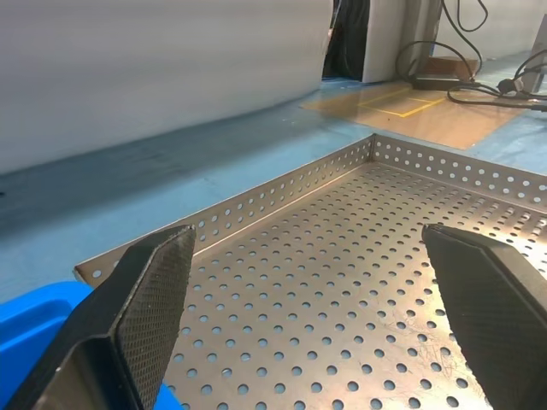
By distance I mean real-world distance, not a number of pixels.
| the spot at [70, 231] to the spot at [229, 285] dist | 17.6 cm |
| the spot at [296, 341] depth estimate | 21.0 cm |
| nearer of the spot at [289, 358] and the spot at [222, 269] | the spot at [289, 358] |
| true distance the spot at [296, 341] to the spot at [504, 114] | 70.6 cm |
| farther from lens, the spot at [229, 285] or the spot at [504, 114] | the spot at [504, 114] |
| true distance the spot at [222, 269] to the spot at [289, 358] | 9.2 cm |
| the spot at [85, 257] depth | 27.7 cm |
| the spot at [70, 231] depth from viewpoint | 31.1 cm |
